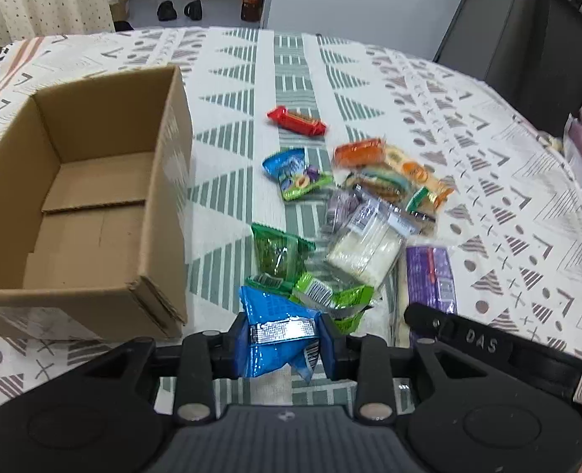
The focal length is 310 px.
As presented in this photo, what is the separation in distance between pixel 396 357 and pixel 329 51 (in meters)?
0.544

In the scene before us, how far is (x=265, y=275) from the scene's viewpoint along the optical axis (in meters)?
0.216

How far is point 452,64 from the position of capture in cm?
122.3

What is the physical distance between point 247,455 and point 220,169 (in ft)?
0.901

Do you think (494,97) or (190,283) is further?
(494,97)

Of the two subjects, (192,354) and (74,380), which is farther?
(192,354)

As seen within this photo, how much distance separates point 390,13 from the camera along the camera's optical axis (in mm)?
1168

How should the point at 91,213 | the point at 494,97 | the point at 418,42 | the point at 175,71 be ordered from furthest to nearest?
the point at 418,42 → the point at 494,97 → the point at 91,213 → the point at 175,71

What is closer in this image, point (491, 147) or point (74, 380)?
point (74, 380)

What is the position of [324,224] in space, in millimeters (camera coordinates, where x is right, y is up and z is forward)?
(29, 11, 267)

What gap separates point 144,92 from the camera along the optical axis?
0.733ft

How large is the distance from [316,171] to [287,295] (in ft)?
0.412

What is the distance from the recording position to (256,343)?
129mm

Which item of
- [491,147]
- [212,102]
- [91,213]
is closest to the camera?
[91,213]

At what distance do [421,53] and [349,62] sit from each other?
125.8 centimetres

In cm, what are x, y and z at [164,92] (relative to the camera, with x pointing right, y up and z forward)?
(-10.5, 12.3, 22.7)

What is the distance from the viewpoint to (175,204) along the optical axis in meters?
0.191

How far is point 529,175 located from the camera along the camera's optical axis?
0.384 metres

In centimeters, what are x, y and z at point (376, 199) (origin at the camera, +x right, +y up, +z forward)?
(6.8, 3.0, 24.1)

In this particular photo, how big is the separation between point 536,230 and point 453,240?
174 millimetres

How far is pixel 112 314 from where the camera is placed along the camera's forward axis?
127 millimetres

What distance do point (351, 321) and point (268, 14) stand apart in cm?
154.3

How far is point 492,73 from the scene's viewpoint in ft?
1.788
